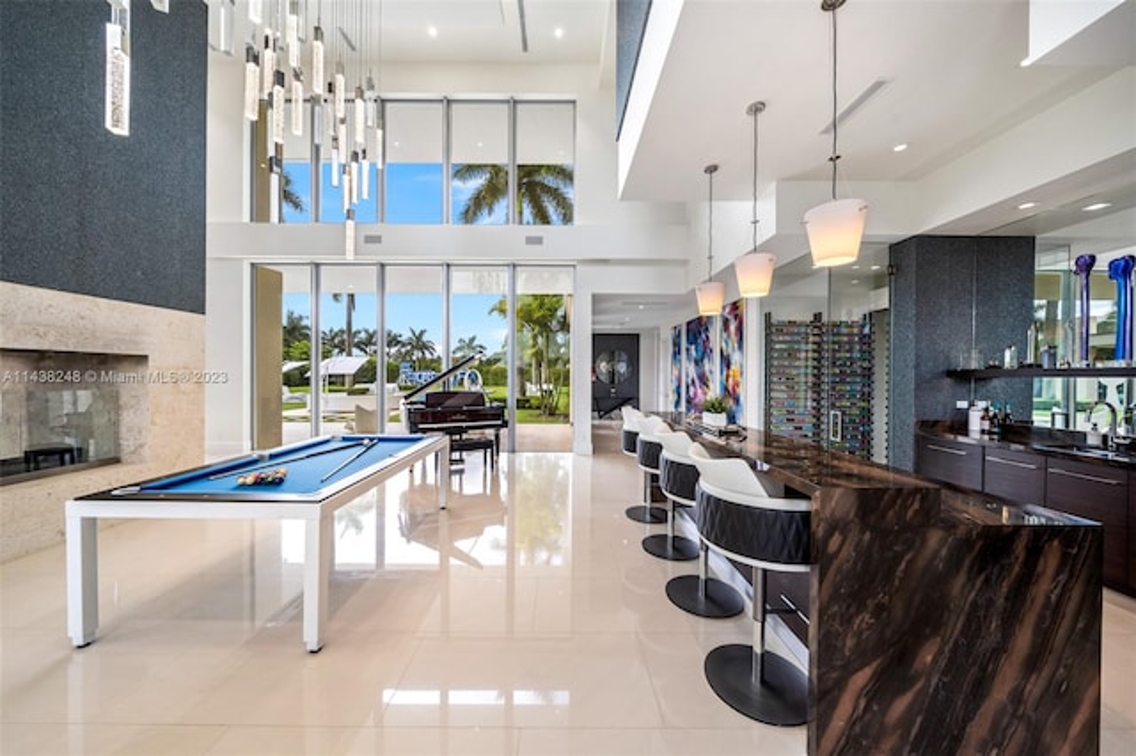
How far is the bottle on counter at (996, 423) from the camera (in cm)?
417.2
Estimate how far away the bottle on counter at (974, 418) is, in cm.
424.2
